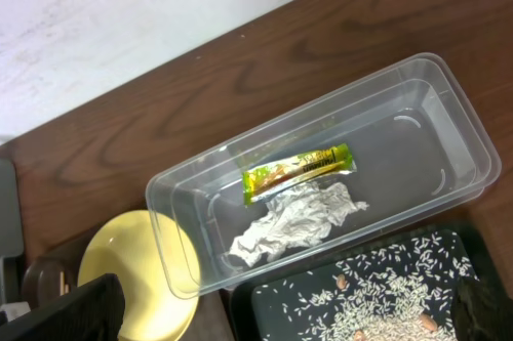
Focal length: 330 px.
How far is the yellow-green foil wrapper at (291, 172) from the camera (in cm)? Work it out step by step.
True span ≈ 13.3 cm
Edge pixels: (243, 188), (351, 154)
Apparent span = √((351 − 243)² + (188 − 154)²) = 113 px
Depth = focal length × true span / apparent span = 330 × 13.3 / 113 = 38.8 cm
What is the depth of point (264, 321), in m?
0.395
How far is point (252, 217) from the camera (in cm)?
41.1
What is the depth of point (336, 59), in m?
0.432
